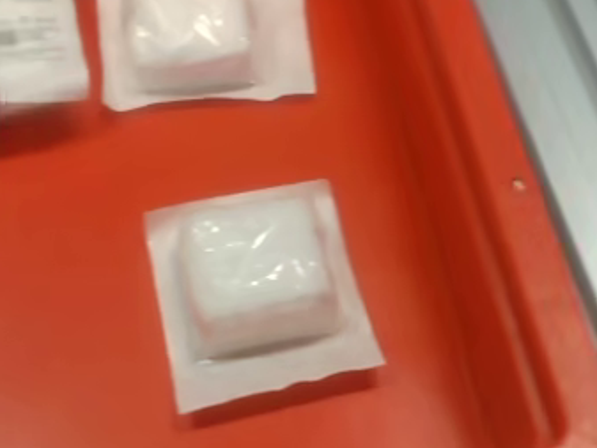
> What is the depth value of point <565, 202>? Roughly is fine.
42 centimetres
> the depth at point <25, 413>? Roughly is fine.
38 centimetres
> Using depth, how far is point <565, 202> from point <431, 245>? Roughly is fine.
6 centimetres
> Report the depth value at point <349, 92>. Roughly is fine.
45 centimetres
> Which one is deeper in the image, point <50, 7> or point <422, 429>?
point <50, 7>
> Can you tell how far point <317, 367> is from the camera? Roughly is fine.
38 centimetres
